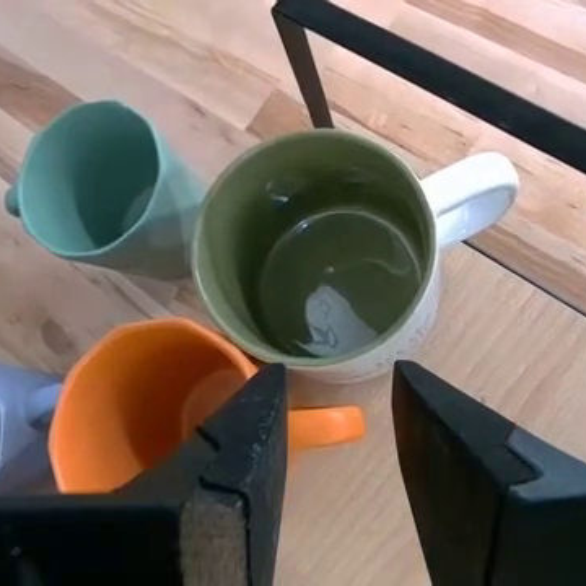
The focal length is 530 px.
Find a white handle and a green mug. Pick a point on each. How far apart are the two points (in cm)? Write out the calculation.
White handle: at (469, 189), depth ≈ 20.1 cm
Green mug: at (104, 196), depth ≈ 34.5 cm
Gap across the image ≈ 19.2 cm
Depth gap = 34.5 − 20.1 = 14.4 cm
Distance = √(gap across the image² + depth gap²) = √(19.2² + 14.4²) = 24.0 cm
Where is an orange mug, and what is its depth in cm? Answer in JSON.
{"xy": [161, 373], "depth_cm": 24.9}
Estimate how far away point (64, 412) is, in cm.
20.6
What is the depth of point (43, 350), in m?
0.38
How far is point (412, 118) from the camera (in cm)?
34.3
